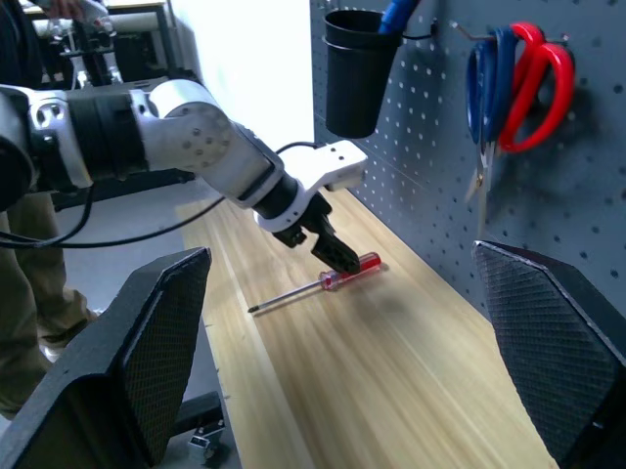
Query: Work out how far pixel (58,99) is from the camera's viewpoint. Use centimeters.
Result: Close to 25.5 centimeters.
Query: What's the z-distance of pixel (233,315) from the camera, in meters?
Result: I'd estimate 0.443 meters.
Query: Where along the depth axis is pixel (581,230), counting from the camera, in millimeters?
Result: It's 296 millimeters away.
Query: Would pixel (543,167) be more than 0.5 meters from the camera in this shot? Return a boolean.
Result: False
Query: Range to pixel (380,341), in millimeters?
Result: Around 401 millimeters.
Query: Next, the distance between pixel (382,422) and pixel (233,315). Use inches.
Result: The distance is about 7.9 inches.
